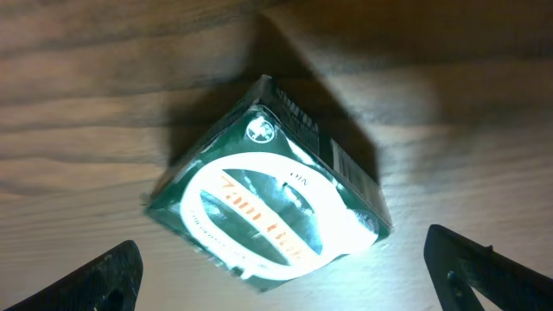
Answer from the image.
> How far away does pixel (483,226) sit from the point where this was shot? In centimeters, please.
11.5
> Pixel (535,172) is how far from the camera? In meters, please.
0.099
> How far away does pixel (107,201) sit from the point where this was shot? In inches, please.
5.3
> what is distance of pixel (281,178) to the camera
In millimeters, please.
84
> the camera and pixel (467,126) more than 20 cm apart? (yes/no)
no
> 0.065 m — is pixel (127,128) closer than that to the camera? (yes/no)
no
